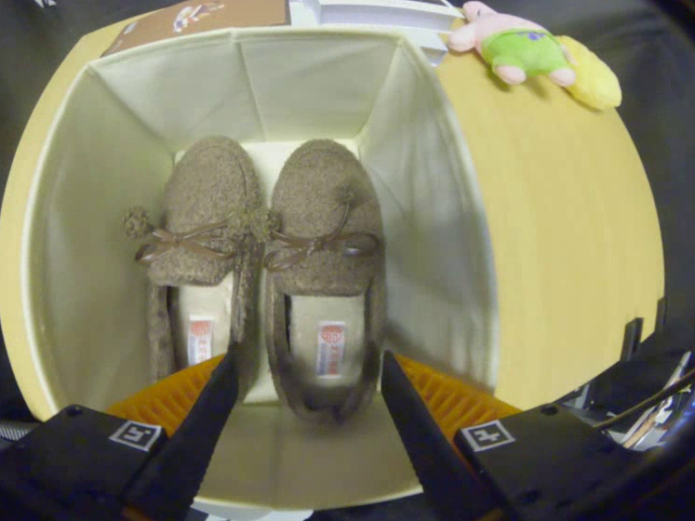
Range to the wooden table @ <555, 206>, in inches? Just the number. 12.8
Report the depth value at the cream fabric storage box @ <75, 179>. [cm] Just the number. 11.2
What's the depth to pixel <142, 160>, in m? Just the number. 0.184
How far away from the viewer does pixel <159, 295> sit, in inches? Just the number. 7.4
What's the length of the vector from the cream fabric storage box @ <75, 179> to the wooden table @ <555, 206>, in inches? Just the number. 18.7
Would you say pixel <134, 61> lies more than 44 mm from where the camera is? yep
